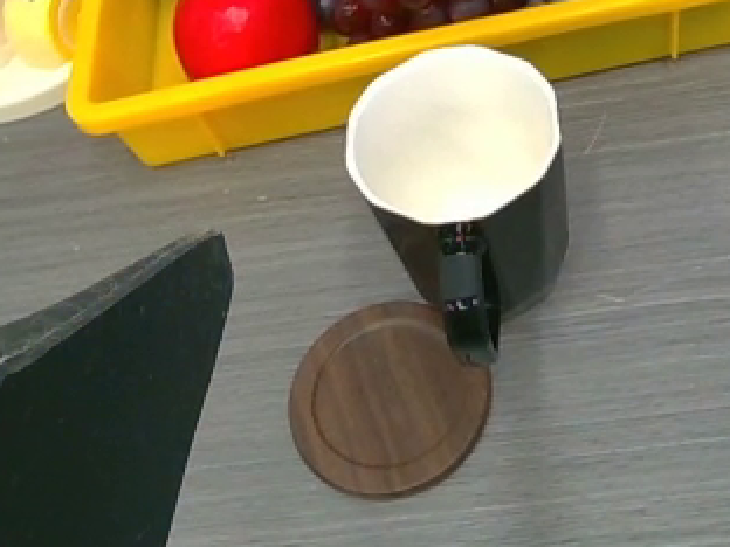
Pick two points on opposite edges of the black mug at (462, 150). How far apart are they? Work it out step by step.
True span ≈ 11.6 cm
Edge pixels: (409, 61), (546, 292)
Apparent span = √((546 − 409)² + (292 − 61)²) = 269 px
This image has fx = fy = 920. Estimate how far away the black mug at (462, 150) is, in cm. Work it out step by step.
Depth = focal length × true span ÷ apparent span = 920 × 11.6 ÷ 269 = 39.7 cm
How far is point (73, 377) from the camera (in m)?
0.10
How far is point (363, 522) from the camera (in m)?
0.38
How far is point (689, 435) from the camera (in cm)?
37.9
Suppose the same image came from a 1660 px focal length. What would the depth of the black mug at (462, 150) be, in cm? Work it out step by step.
Depth = focal length × true span ÷ apparent span = 1660 × 11.6 ÷ 269 = 71.6 cm
